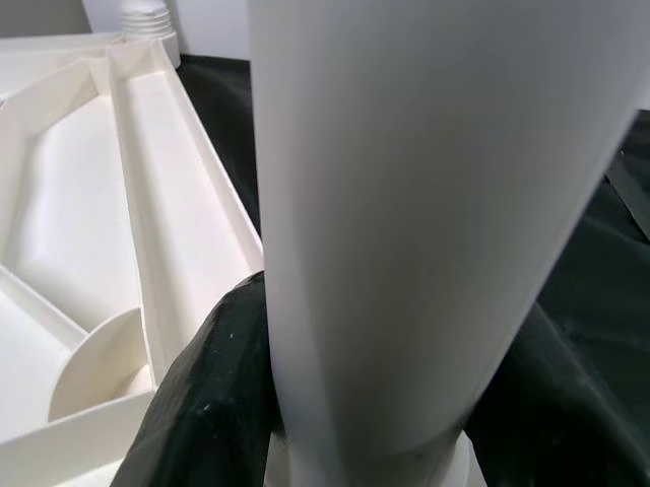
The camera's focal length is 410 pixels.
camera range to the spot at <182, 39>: 43.0cm
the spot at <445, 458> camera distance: 6.7cm
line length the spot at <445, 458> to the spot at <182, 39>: 47.0cm
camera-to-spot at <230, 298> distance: 6.8cm
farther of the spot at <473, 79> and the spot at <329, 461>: the spot at <329, 461>
